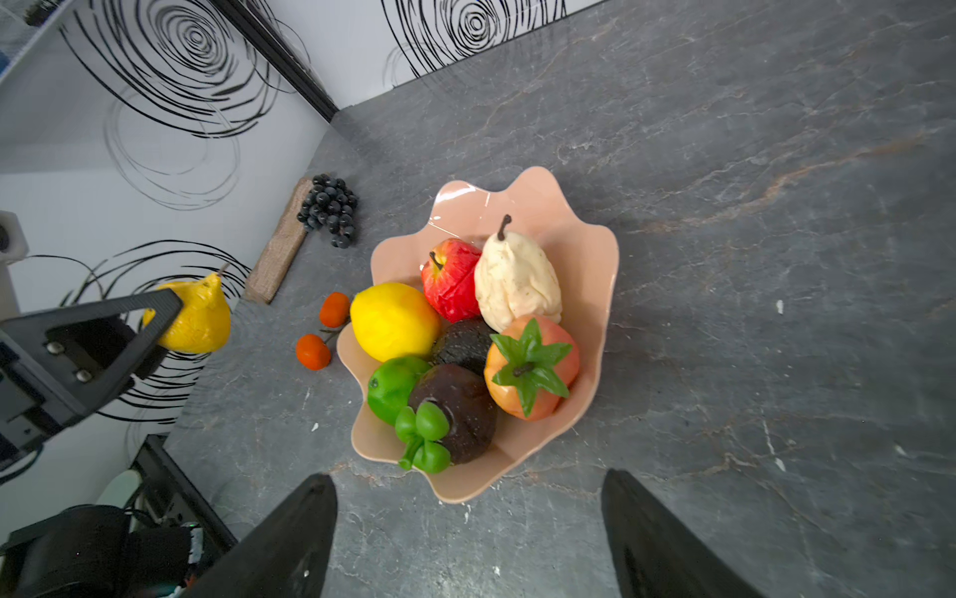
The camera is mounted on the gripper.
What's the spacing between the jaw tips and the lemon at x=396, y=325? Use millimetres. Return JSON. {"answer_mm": 194}
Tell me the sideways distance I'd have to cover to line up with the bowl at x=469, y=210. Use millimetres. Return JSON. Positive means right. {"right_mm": 7}
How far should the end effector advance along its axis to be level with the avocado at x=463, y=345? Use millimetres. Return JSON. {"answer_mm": 148}
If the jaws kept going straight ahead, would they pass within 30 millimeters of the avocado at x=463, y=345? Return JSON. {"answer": false}
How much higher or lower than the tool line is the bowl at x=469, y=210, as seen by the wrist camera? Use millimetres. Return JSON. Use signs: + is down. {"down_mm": -9}
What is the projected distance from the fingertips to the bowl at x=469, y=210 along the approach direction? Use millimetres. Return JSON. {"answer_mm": 271}
